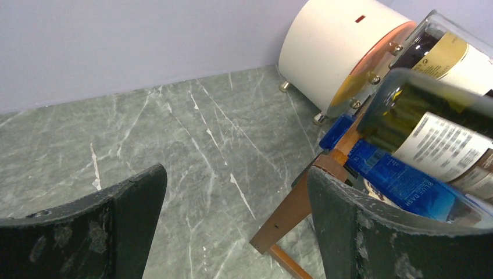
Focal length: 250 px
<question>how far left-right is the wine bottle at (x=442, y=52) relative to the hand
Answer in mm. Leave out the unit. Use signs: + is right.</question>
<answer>244</answer>
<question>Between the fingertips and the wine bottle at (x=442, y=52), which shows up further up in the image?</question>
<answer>the wine bottle at (x=442, y=52)</answer>
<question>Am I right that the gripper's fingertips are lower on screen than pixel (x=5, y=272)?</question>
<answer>no</answer>
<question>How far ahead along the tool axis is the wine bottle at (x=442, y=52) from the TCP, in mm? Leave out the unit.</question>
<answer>196</answer>
